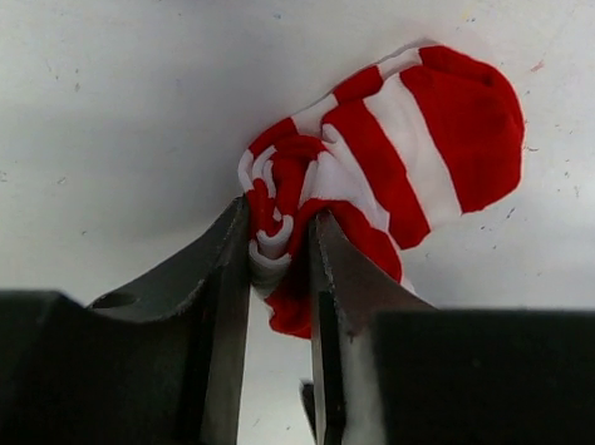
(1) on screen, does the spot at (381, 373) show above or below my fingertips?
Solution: In the camera image, the spot at (381, 373) is below the fingertips.
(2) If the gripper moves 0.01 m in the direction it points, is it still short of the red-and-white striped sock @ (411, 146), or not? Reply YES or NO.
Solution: YES
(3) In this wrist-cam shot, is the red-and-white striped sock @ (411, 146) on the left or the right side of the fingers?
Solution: Right, that's it.
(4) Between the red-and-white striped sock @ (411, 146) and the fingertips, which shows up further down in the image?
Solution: In the image, the fingertips appear further down.
